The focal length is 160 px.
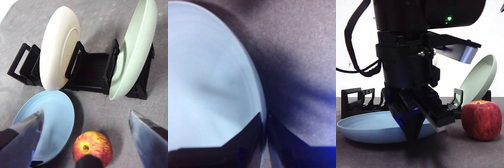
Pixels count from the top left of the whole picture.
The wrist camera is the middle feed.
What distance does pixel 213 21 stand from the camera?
0.500ft

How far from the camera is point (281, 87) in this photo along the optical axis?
0.468 feet

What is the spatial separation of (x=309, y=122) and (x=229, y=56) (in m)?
0.096

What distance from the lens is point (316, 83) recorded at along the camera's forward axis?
13.1 centimetres

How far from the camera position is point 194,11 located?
15.7cm

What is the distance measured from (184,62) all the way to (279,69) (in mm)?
104

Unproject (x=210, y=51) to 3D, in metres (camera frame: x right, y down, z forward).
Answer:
(-0.040, -0.032, 0.161)

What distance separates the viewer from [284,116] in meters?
0.145

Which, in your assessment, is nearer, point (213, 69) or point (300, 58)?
point (300, 58)

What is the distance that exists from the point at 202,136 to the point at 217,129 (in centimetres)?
2.2

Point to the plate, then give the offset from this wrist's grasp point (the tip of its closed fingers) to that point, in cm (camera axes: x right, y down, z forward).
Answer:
[195, 77], offset (-7.0, -3.4, 4.3)

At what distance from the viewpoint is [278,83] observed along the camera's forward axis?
0.143 m

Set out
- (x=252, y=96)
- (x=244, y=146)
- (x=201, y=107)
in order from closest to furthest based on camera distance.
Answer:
(x=244, y=146) < (x=252, y=96) < (x=201, y=107)

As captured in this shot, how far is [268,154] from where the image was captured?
0.510ft

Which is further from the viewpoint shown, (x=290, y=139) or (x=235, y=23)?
(x=235, y=23)

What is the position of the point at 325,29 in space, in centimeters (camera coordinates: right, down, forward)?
(5.8, -4.3, 12.3)

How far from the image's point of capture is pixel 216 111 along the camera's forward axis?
170 mm

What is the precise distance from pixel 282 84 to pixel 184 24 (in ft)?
0.380
